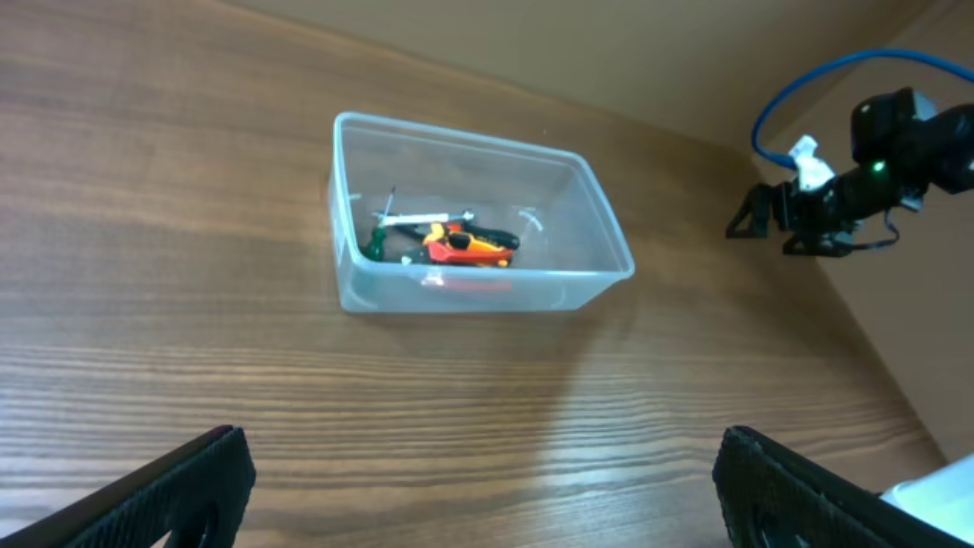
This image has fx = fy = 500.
whats the distance to the green-handled screwdriver from the gripper fingers
(Unit: millimeters) Answer in a sentence.
Answer: It measures 442 millimeters.
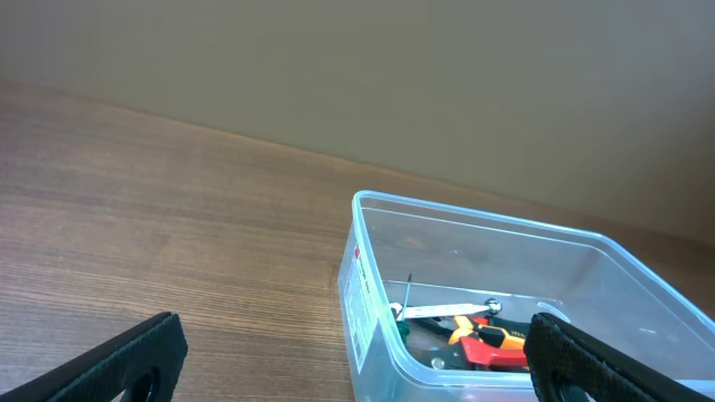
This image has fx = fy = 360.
whats the distance to the container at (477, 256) from the gripper fingers
(Unit: millimeters) Answer in a sentence.
Answer: It measures 316 millimeters.
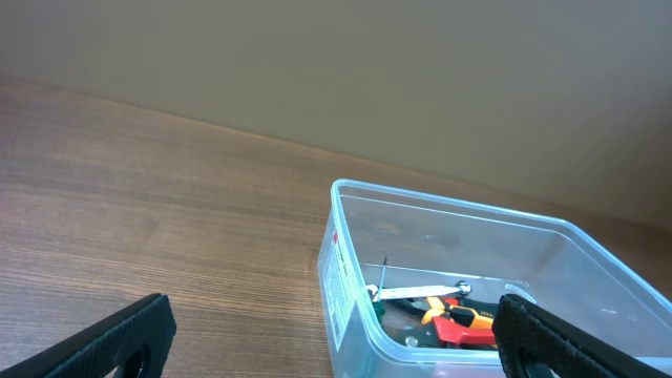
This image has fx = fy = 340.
whats the distance to the container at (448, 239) from the gripper fingers
(Unit: millimeters) Answer in a sentence.
Answer: It measures 315 millimeters.
